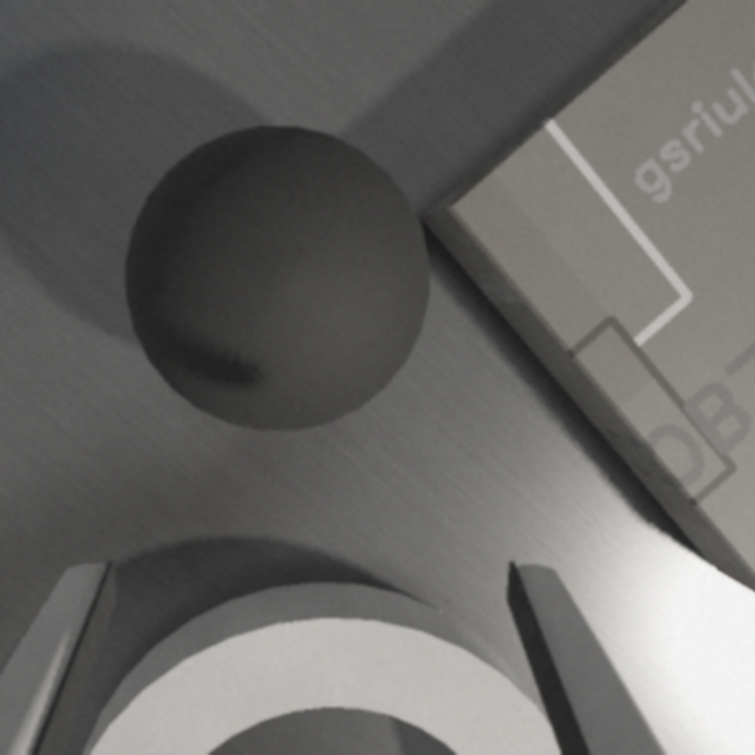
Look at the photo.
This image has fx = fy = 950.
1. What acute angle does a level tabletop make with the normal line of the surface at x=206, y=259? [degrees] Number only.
65
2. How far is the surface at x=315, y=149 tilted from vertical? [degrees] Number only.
35
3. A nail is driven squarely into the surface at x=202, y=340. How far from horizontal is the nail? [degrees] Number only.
53
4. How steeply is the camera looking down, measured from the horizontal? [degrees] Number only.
81
